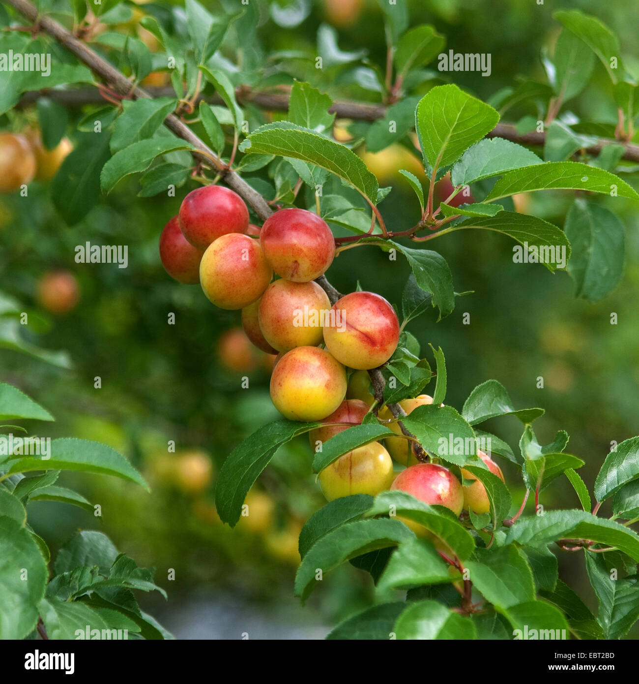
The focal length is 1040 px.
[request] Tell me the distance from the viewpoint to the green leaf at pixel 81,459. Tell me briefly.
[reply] About 14.4 inches.
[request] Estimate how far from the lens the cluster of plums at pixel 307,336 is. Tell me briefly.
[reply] 17.4 inches from the camera.
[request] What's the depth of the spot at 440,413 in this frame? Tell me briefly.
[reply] About 16.1 inches.
